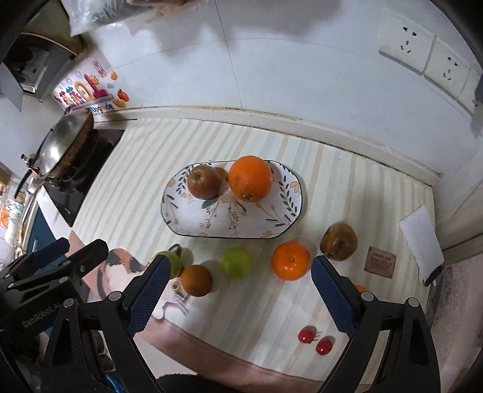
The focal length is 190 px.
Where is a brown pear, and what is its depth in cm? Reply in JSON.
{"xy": [339, 240], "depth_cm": 24.8}
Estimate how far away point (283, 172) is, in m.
0.35
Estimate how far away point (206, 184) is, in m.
0.33
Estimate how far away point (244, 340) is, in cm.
26.3
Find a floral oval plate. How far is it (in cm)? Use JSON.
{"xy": [222, 216], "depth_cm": 35.5}
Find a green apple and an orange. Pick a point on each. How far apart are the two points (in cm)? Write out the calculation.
Green apple: at (235, 264), depth: about 26.8 cm
Orange: at (250, 178), depth: about 29.5 cm
Offset across the image: about 13.2 cm
Depth offset = 29.5 - 26.8 = 2.7 cm
Distance = sqrt(offset across the image^2 + depth offset^2) = sqrt(13.2^2 + 2.7^2) = 13.5 cm
